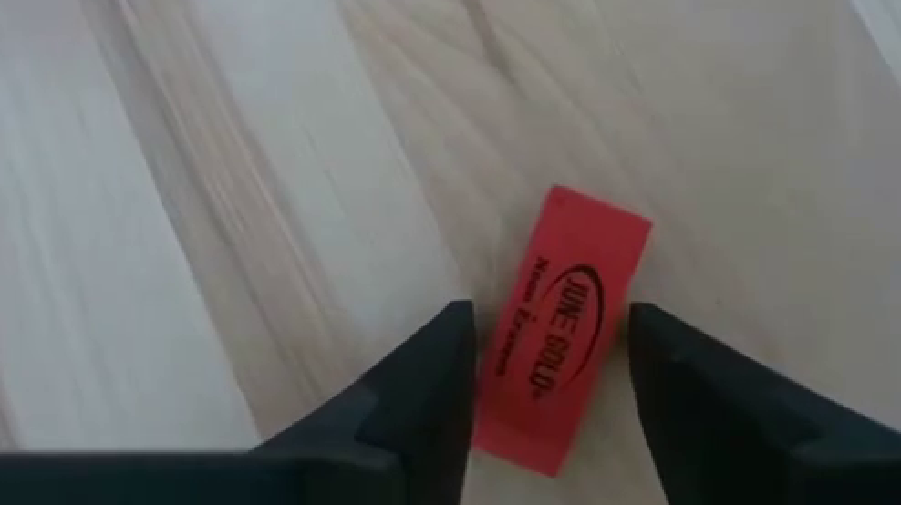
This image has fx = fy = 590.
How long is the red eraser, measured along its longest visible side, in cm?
That's around 4.8 cm.
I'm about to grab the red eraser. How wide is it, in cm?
Roughly 1.9 cm.
